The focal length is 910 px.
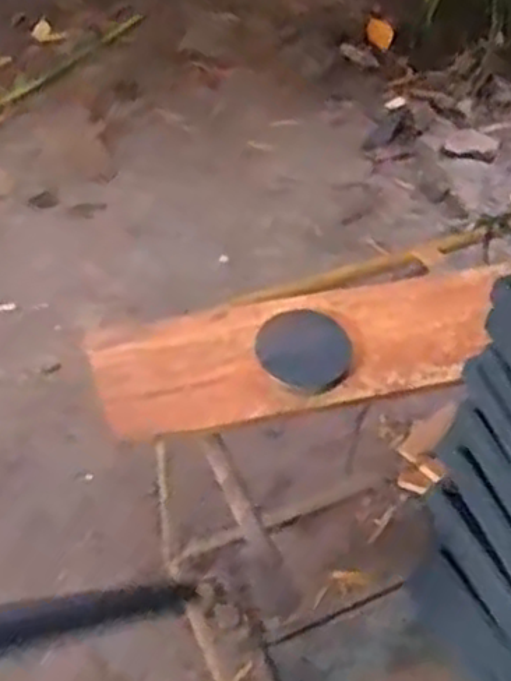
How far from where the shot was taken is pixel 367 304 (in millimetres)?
1091

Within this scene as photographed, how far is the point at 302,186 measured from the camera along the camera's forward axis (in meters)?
2.435

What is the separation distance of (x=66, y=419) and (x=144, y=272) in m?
0.495

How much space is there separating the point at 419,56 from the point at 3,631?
255.5 centimetres

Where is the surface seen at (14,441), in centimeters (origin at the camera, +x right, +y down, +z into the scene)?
(-50.9, 21.5, 195.5)

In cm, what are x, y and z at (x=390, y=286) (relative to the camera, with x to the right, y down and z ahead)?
(16.9, -6.7, 112.5)

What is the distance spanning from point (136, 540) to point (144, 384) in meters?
0.911

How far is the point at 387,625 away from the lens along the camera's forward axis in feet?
2.780

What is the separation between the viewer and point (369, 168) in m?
2.428

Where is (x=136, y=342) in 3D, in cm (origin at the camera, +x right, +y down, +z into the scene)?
(-13.0, 0.2, 100.6)

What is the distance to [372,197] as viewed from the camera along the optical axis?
92.19 inches

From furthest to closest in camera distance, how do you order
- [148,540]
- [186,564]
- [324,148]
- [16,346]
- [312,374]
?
[324,148]
[16,346]
[148,540]
[186,564]
[312,374]

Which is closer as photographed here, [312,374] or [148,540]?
[312,374]

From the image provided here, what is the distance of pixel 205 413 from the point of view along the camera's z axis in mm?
1053

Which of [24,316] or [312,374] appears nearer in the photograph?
[312,374]

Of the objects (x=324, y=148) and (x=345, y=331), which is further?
(x=324, y=148)

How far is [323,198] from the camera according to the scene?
2.383 m

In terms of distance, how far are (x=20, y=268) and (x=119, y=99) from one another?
75.3 centimetres

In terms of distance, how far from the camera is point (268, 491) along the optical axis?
1.862m

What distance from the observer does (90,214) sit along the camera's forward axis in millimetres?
2430

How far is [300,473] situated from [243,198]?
88.4cm

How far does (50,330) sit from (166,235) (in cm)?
44.3

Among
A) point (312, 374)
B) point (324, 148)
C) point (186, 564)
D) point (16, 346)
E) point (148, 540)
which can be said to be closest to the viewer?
point (312, 374)
